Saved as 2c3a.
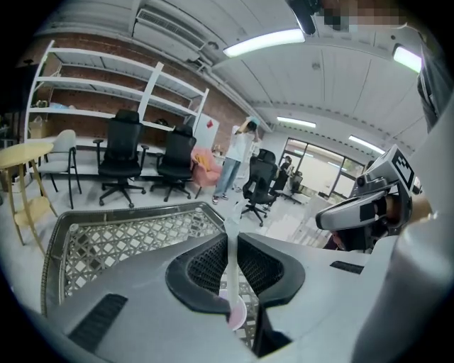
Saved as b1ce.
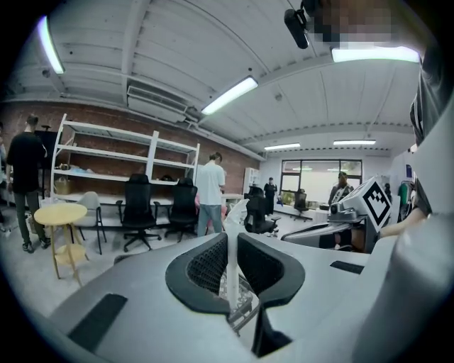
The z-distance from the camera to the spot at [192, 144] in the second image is 2.7 meters.
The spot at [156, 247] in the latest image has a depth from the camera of 1.3 meters.
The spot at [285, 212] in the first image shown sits 2.5 meters from the camera.
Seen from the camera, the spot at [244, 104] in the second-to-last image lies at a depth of 2.6 meters.
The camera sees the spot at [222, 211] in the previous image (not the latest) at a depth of 1.6 meters.
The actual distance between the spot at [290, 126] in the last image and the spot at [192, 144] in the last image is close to 2.6 meters.
